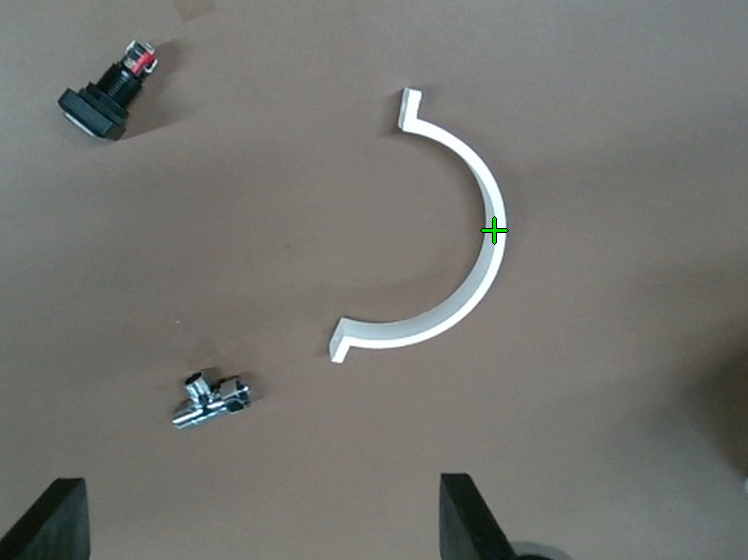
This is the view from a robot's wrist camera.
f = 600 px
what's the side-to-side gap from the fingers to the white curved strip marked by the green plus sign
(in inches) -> 5.4 inches to the right, approximately.
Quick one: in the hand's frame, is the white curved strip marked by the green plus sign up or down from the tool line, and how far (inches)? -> 2.5 inches up in the wrist view.
